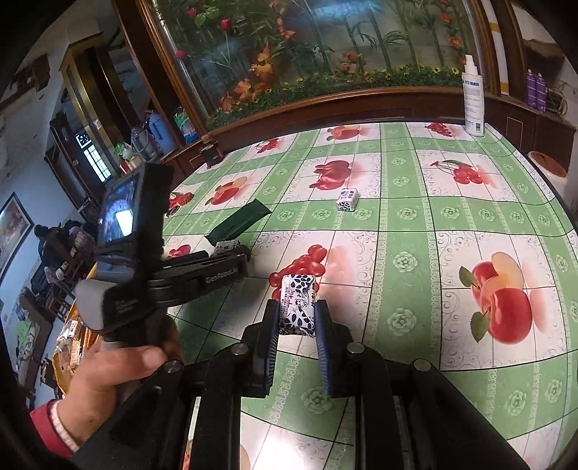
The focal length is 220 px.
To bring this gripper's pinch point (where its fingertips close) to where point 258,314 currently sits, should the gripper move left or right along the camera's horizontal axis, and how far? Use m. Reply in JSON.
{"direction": "left", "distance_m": 0.035}

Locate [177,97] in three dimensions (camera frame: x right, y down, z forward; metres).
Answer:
(-0.867, -1.119, 1.191)

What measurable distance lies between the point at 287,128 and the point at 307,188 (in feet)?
3.252

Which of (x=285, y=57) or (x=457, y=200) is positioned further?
(x=285, y=57)

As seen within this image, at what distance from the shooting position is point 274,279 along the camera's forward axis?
21.7 cm

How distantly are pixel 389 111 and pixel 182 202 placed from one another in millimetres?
1024

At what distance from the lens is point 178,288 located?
4.79 inches

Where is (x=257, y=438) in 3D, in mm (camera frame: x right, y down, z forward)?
(-27, 137, 116)

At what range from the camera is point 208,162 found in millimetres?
573

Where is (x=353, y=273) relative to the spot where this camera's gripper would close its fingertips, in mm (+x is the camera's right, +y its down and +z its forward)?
(51, -15, 64)

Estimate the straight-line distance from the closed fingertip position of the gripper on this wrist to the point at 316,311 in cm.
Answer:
2.6

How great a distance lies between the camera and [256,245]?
0.262 meters

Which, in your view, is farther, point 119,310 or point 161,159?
point 161,159

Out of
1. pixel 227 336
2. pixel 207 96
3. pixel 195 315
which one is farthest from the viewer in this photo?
pixel 207 96

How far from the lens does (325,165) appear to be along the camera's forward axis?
0.349 metres

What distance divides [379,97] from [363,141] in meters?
0.761

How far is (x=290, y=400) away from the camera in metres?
0.133

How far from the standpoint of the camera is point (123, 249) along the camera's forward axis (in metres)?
0.109

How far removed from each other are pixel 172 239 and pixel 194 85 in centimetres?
134.1

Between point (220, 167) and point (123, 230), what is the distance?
47.9cm

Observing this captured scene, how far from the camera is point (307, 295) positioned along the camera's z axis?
119 mm

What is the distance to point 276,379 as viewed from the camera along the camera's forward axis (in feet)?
0.484

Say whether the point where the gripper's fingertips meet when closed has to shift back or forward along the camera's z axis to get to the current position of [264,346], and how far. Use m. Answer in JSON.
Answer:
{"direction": "back", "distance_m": 0.051}

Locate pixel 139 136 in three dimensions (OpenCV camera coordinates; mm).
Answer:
(-1189, -863, 1231)

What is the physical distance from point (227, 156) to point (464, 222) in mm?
601

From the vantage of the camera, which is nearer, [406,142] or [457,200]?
[457,200]

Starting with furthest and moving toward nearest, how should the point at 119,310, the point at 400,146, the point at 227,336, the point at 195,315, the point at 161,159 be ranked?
the point at 161,159 → the point at 400,146 → the point at 195,315 → the point at 227,336 → the point at 119,310
